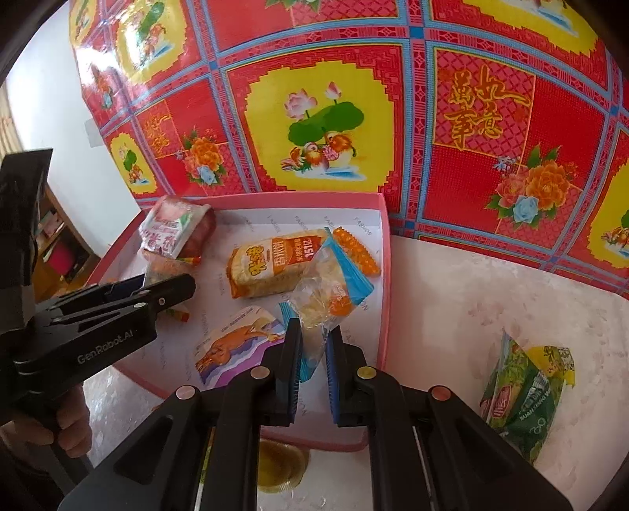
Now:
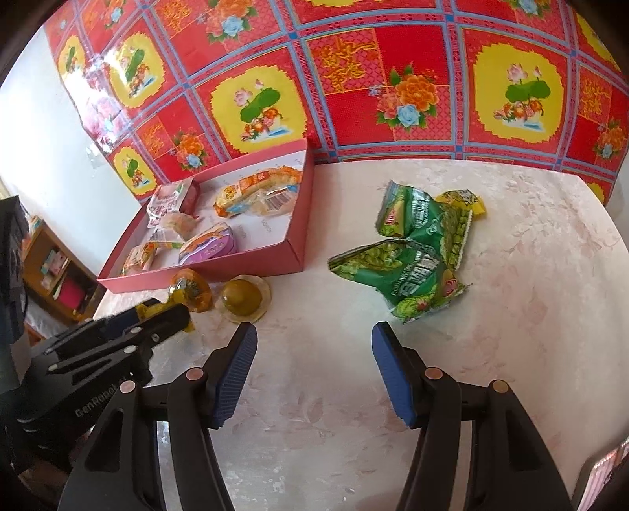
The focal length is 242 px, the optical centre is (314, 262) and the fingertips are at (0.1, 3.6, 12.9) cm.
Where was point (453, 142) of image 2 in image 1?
[552, 251]
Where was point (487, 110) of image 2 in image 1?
[599, 228]
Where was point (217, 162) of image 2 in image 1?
[239, 188]
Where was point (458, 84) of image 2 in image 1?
[591, 192]
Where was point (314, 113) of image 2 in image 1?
[408, 163]
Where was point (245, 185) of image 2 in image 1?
[281, 257]
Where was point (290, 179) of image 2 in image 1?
[353, 263]
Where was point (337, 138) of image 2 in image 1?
[426, 207]
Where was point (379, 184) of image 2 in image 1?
[467, 293]
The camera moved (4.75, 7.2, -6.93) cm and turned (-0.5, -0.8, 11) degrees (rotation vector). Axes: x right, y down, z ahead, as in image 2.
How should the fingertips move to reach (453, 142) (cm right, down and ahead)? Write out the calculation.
Same point in image 1: (552, 251)
Lens distortion: too large to triangulate
Estimated depth ≈ 18.5 cm
Right of the camera ≈ 13.4 cm
Down from the camera ≈ -11.7 cm
From the fingertips = (right, down, depth) - fingertips = (13.4, -11.7, 18.5) - (0.1, 3.6, 12.9) = (13.3, -15.3, 5.6) cm
Between the fingers? no
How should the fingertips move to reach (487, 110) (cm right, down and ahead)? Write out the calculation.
Same point in image 1: (599, 228)
Lens distortion: too large to triangulate
Estimated depth ≈ 14.3 cm
Right of the camera ≈ 15.5 cm
Down from the camera ≈ -13.8 cm
From the fingertips = (right, down, depth) - fingertips = (15.5, -13.8, 14.3) - (0.1, 3.6, 12.9) = (15.4, -17.4, 1.4) cm
Between the fingers? no
